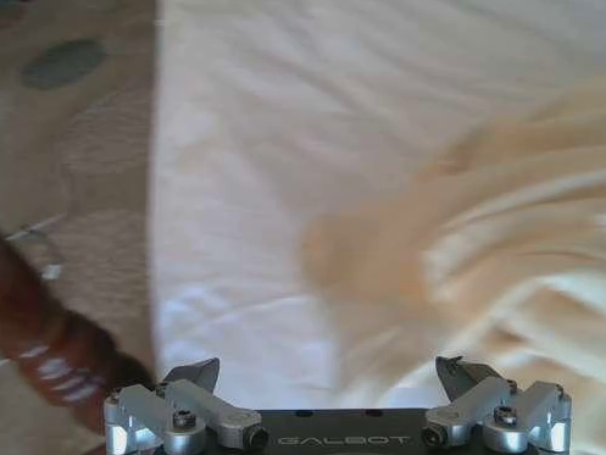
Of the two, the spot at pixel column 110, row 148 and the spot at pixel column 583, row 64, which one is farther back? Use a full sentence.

In this photo, of the spot at pixel column 110, row 148 and the spot at pixel column 583, row 64, the more distant one is the spot at pixel column 110, row 148.

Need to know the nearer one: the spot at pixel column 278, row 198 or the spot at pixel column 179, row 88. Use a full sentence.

The spot at pixel column 278, row 198 and the spot at pixel column 179, row 88 differ in depth, and the closer of them is the spot at pixel column 278, row 198.

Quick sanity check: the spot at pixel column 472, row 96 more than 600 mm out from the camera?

No

